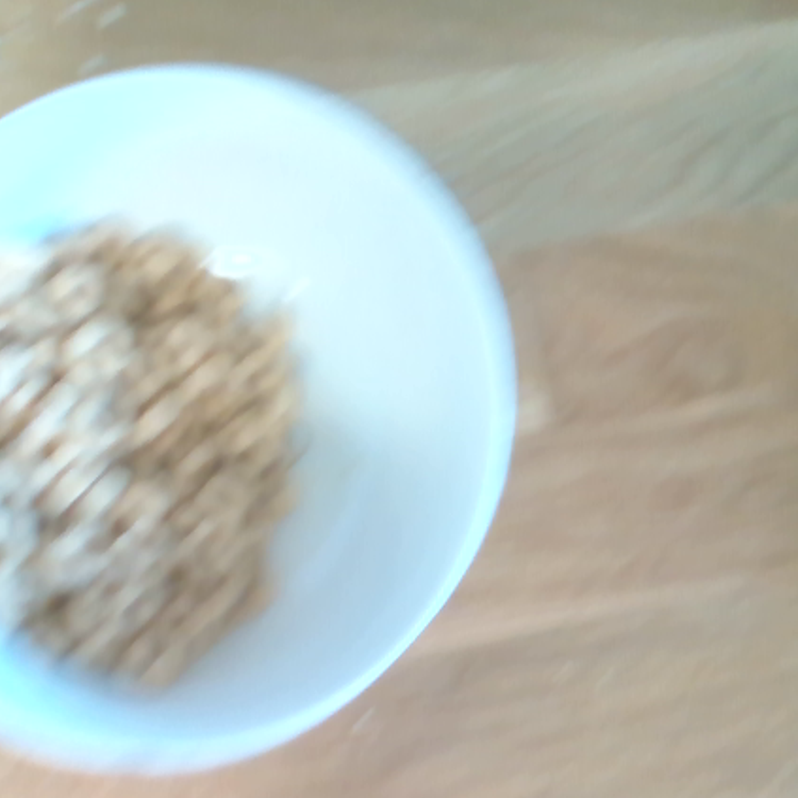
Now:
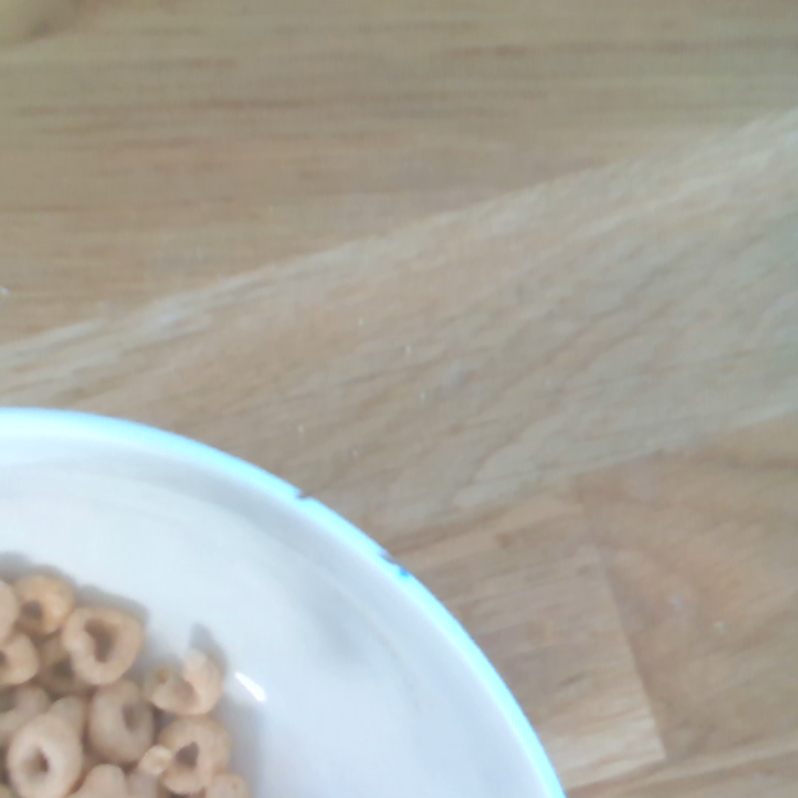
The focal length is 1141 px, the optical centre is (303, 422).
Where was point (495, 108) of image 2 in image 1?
[494, 14]
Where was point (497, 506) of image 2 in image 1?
hidden
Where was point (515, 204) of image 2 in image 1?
[500, 74]
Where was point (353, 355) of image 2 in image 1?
hidden
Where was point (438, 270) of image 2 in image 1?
[447, 108]
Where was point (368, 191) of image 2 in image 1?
[409, 53]
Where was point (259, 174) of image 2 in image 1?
[341, 33]
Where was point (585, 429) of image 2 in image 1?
[527, 217]
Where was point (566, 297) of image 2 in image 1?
[525, 135]
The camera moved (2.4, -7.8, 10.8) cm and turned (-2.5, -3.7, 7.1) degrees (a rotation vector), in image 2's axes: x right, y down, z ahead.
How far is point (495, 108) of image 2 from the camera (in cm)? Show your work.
Same point in image 1: (494, 14)
Lens distortion: small
Corrected for the turn = (494, 14) rotated by (2.5, 3.7, -7.1) degrees = (518, -74)
Disparity in y = -74 - 108 = -182 px
Pixels from centre = -74 - 422 = -496 px
Depth = (focal length * move down - pixels from centre * move ahead) / disparity = (1141 * (-7.8) - (-496) * 10.8) / (-182) = (-8899.8 - (-5356.8)) / (-182) = -3543 / (-182) = 19.5 cm
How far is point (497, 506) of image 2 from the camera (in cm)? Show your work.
Same point in image 1: hidden, so can't triangulate
Depth ≈ 19.6 cm
